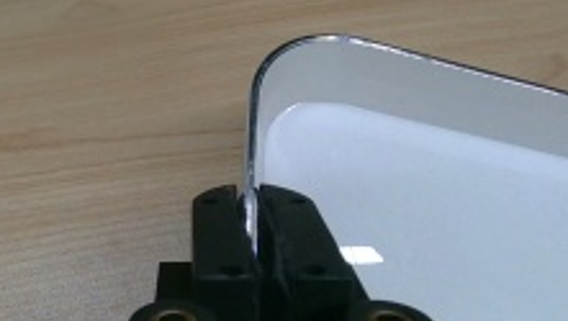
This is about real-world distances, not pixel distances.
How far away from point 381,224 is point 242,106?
0.06 meters

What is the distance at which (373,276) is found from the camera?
0.527 ft

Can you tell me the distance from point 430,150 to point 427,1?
8.4cm

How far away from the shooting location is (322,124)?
0.616 ft

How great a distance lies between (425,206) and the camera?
0.590 ft

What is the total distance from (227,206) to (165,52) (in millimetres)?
117

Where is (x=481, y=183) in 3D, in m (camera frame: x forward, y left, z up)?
(0.190, -0.062, -0.008)

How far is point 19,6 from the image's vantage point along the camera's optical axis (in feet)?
0.67

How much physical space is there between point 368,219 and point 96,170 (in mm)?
85

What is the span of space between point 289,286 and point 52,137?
0.398 ft

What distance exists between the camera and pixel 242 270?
0.08 metres

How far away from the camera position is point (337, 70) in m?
0.18

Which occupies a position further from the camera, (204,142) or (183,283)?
(204,142)

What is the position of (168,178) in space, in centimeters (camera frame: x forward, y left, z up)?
(17.2, 3.6, -0.6)

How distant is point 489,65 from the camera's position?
0.23m

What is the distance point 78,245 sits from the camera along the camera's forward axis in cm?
15.3

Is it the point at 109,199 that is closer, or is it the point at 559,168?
the point at 109,199

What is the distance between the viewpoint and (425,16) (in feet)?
0.79

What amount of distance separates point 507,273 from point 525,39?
11.2cm

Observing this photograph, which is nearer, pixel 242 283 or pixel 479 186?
pixel 242 283

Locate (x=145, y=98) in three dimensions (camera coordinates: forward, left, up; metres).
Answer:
(0.189, 0.048, 0.021)

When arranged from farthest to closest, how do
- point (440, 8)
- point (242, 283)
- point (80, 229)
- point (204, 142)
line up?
point (440, 8), point (204, 142), point (80, 229), point (242, 283)

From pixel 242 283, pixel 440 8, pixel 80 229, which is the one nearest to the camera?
pixel 242 283
